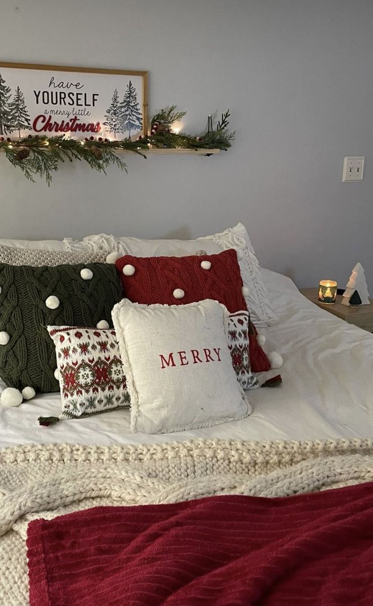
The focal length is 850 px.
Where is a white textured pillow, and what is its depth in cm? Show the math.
Location: (210, 246)
Edge pixels: (87, 236), (262, 279)
Size in pixels = √((262 − 87)² + (279 − 236)²) = 180 px
Real size ≈ 66.8 cm
Distance = focal length × real size ÷ size in pixels = 850 × 66.8 ÷ 180 = 315.4 cm
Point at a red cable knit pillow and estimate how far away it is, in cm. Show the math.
Location: (193, 290)
Edge pixels: (125, 255), (248, 330)
Size in pixels = √((248 − 125)² + (330 − 255)²) = 144 px
Real size ≈ 47.2 cm
Distance = focal length × real size ÷ size in pixels = 850 × 47.2 ÷ 144 = 278.6 cm
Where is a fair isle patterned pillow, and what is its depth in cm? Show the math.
Location: (89, 371)
Edge pixels: (74, 327), (101, 412)
Size in pixels = √((101 − 74)² + (412 − 327)²) = 89 px
Real size ≈ 26.7 cm
Distance = focal length × real size ÷ size in pixels = 850 × 26.7 ÷ 89 = 255.0 cm
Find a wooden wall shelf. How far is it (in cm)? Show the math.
Location: (180, 150)
Edge pixels: (120, 150), (218, 152)
Size in pixels = √((218 − 120)² + (152 − 150)²) = 98 px
Real size ≈ 39.6 cm
Distance = focal length × real size ÷ size in pixels = 850 × 39.6 ÷ 98 = 343.5 cm
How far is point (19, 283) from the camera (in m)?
2.64
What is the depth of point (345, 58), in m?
3.66
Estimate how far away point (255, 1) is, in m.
3.42
